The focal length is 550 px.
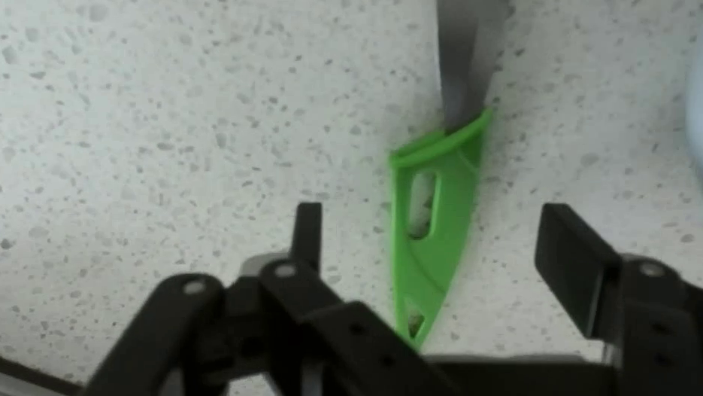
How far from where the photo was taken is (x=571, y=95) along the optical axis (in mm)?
164

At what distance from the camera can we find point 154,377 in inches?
3.49

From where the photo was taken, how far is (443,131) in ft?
0.539

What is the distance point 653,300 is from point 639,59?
0.080 m

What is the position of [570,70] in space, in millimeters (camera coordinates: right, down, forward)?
(62, -37, 159)

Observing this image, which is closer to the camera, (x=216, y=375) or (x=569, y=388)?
(x=569, y=388)

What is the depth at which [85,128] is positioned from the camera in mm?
155

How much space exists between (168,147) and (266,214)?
0.122 feet

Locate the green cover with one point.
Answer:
(444, 205)

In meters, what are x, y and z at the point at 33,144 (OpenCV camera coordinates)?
(-0.093, -0.016, 0.157)

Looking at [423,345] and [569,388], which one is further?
[423,345]

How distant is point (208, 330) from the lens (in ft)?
0.347

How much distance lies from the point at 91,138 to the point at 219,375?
0.084m

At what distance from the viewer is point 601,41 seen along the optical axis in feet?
0.510

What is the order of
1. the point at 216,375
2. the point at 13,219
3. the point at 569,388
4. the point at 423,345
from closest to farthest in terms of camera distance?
1. the point at 569,388
2. the point at 216,375
3. the point at 13,219
4. the point at 423,345

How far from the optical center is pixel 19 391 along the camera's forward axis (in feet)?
0.651

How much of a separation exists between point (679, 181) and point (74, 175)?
0.627ft

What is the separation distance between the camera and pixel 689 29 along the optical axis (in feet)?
0.513
